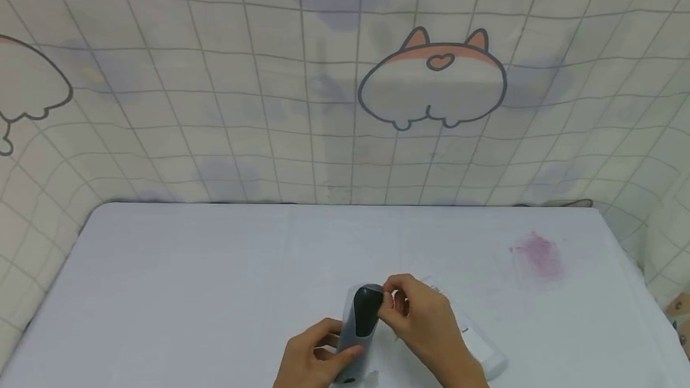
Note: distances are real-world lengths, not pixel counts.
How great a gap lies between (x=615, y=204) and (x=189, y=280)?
84.7 cm

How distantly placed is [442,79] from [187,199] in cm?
55.7

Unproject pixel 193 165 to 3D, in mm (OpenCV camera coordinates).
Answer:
(-270, -57, 722)

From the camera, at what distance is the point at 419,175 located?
712mm

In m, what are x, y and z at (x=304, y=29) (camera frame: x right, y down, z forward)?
(-0.049, -0.225, 0.484)

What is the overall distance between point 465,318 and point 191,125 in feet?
1.837

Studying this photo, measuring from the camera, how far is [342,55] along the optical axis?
508 mm

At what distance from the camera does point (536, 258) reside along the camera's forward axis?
70.5cm

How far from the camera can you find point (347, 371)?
1.686 ft

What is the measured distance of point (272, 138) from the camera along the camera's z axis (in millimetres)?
651

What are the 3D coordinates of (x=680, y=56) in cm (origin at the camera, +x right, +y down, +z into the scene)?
(48.3, -22.0, 52.7)

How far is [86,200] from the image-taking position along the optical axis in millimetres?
768

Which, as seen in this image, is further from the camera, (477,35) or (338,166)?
(338,166)

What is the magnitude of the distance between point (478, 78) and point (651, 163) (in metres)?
0.450

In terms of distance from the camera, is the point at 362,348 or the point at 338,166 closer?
the point at 362,348

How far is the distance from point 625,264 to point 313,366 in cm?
60.1

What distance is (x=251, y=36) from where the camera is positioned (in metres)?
0.502

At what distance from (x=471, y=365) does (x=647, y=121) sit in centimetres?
54.1

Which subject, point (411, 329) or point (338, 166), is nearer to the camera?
point (411, 329)

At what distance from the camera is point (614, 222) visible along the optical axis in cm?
78.6

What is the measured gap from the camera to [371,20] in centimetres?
47.2
